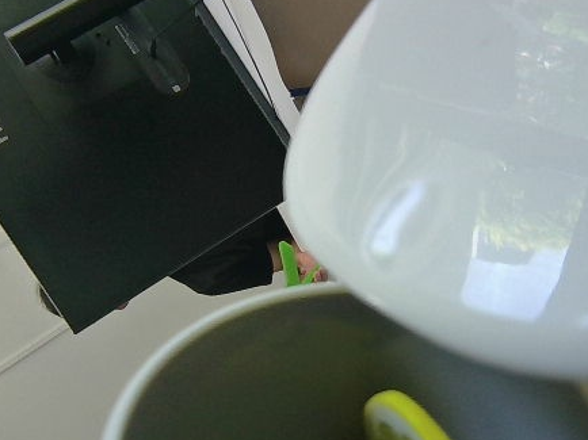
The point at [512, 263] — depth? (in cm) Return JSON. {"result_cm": 8.0}
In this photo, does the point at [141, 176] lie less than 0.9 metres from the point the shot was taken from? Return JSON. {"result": true}
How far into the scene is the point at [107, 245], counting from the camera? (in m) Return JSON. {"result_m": 0.691}
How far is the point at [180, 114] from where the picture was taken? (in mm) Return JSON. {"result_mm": 743}
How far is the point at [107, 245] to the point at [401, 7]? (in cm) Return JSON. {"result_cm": 61.0}
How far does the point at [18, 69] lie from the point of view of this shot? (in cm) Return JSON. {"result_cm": 70.9}
